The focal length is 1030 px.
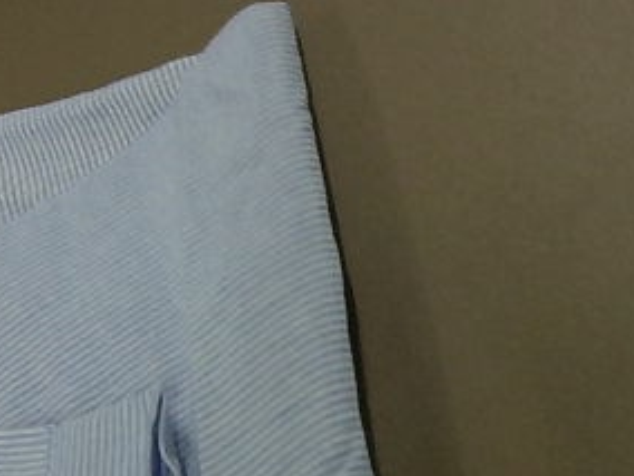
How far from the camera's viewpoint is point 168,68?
0.351m

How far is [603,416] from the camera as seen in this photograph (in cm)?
23.9

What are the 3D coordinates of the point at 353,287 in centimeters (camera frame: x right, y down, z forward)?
(1.0, 1.4, 28.6)

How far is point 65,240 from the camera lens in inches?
13.13

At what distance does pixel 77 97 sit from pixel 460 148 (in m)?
0.144

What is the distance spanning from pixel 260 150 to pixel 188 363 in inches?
2.52

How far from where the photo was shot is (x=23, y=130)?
37.0cm

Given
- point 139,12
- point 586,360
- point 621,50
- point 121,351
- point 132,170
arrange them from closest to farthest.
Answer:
point 586,360 → point 621,50 → point 121,351 → point 132,170 → point 139,12

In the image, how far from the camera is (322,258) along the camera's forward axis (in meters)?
0.277

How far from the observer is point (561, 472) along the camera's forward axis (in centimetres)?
23.8

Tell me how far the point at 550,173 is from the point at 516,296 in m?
0.035

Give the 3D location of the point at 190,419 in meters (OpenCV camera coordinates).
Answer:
(-0.035, 0.050, 0.283)

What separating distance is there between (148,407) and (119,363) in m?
0.019

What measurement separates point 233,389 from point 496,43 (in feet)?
0.404

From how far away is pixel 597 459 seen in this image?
236 millimetres

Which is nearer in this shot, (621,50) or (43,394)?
(621,50)

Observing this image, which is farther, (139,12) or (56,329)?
(139,12)

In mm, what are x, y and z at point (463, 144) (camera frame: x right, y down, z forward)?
(41, -26, 289)

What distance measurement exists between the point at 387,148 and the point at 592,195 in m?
0.064

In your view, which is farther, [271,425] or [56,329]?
[56,329]

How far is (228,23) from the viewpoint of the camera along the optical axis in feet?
1.082

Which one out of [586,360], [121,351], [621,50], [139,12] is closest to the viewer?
[586,360]

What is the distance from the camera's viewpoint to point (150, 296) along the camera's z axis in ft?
1.014
